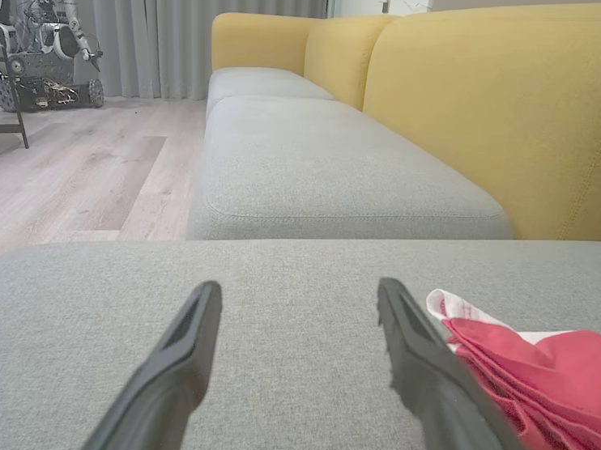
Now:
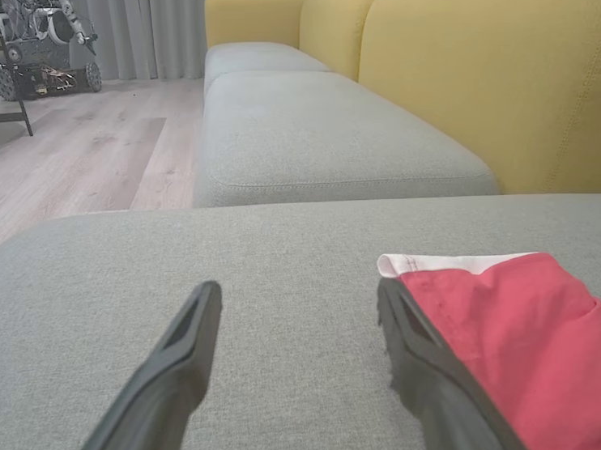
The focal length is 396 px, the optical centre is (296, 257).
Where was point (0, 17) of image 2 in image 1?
[6, 29]
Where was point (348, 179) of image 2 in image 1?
[355, 214]
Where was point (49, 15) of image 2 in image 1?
[55, 30]
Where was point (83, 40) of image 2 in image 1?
[88, 56]
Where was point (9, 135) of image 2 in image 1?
[4, 146]
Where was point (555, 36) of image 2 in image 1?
[576, 75]
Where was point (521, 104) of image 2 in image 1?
[537, 144]
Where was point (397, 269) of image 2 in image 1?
hidden
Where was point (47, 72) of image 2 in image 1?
[49, 85]
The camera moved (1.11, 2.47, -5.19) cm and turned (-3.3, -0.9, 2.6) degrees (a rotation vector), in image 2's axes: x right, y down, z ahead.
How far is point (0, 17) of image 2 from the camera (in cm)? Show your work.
Match in image 1: (6, 29)
Lens distortion: too large to triangulate
Depth ≈ 275.9 cm
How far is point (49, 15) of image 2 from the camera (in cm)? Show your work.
Match in image 1: (55, 30)
Lens distortion: too large to triangulate
Depth ≈ 271.0 cm
